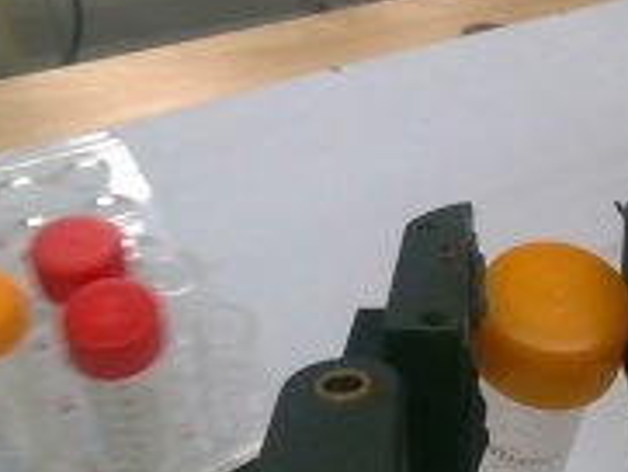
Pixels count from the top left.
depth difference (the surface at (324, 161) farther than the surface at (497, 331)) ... 32.0 cm
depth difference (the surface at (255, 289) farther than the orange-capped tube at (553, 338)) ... 25.3 cm
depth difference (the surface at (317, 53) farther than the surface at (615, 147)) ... 10.6 cm
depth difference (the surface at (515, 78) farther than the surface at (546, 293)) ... 38.3 cm
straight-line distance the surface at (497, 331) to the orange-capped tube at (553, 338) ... 0.7 cm
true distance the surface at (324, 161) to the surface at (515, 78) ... 15.6 cm
